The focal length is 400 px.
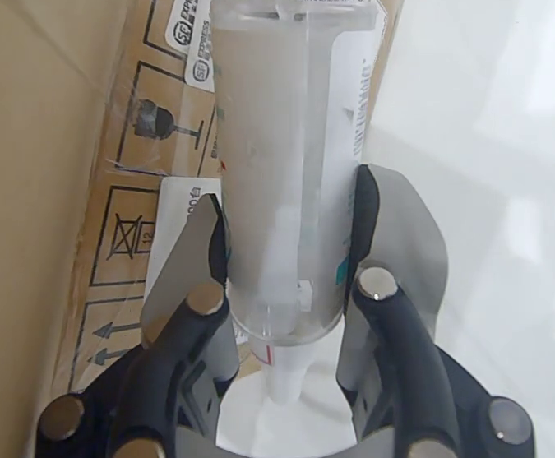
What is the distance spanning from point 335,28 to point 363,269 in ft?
0.17

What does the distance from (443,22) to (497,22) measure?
29mm

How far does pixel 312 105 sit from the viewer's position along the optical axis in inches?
3.18

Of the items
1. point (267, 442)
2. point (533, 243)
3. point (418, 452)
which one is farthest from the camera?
point (267, 442)

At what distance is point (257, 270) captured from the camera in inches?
4.12

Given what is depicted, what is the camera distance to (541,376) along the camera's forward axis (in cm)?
18.6

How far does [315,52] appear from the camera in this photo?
0.07m

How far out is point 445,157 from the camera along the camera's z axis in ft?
0.69

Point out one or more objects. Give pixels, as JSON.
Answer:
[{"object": "clear plastic tube", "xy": [275, 93]}]

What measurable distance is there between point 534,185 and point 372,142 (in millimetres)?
90

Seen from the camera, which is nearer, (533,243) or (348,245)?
(348,245)

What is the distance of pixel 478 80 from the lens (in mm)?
195

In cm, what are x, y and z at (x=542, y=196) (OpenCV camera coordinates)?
(12.6, -1.3, 18.1)

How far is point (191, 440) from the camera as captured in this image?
0.07 m

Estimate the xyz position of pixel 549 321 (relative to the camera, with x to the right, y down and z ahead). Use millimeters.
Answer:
(126, 46, 183)

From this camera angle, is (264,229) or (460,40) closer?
(264,229)

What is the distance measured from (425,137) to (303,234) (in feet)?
0.49

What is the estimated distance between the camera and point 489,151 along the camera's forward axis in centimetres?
19.5
